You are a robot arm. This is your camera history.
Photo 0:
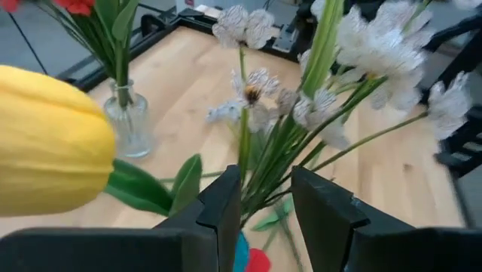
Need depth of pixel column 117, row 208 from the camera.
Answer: 0.338 m
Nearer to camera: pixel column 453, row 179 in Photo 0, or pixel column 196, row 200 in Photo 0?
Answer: pixel column 196, row 200 in Photo 0
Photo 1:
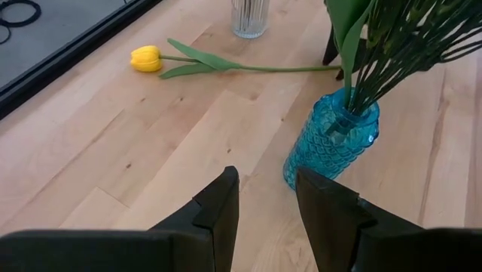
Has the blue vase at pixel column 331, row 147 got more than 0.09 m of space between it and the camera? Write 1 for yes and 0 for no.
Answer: 1
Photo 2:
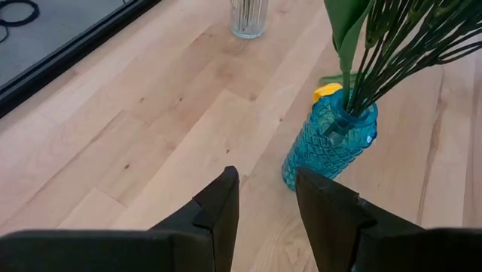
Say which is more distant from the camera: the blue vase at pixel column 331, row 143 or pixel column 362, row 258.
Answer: the blue vase at pixel column 331, row 143
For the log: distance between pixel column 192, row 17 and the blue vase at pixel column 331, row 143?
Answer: 0.356 m
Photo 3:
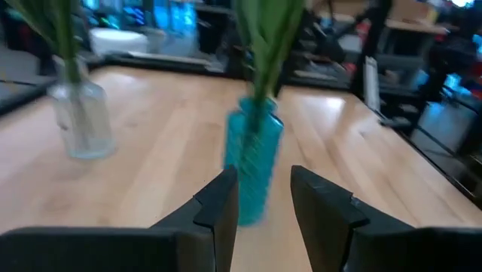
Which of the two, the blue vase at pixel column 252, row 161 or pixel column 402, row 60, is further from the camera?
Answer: pixel column 402, row 60
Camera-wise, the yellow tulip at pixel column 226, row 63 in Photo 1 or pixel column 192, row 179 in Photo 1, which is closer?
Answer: pixel column 192, row 179 in Photo 1
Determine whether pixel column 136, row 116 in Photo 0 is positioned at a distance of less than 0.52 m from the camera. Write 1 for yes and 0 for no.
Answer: 1
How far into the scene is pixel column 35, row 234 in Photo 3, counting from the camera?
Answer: 0.036 m
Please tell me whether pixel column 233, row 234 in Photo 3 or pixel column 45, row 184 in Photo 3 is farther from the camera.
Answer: pixel column 45, row 184 in Photo 3
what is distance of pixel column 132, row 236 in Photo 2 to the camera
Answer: 0.036 m
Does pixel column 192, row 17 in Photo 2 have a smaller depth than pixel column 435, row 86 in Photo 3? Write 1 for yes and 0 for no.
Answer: 1
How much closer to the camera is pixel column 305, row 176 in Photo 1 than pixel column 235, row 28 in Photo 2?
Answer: 0.310 m
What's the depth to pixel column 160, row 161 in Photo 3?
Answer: 0.348 m
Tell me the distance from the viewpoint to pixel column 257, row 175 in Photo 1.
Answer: 0.289 m
